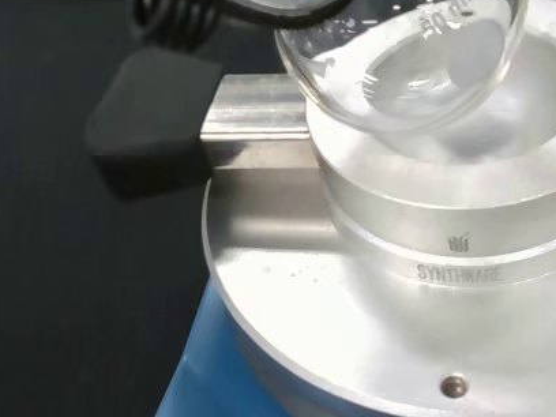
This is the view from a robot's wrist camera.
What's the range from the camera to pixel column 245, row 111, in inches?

8.3 inches

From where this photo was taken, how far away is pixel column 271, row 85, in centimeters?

21.5 centimeters

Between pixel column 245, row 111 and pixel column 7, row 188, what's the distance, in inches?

8.2 inches

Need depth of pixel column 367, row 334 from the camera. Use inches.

7.3 inches

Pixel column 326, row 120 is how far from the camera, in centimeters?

19.5 centimeters

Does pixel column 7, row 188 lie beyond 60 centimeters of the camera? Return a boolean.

false

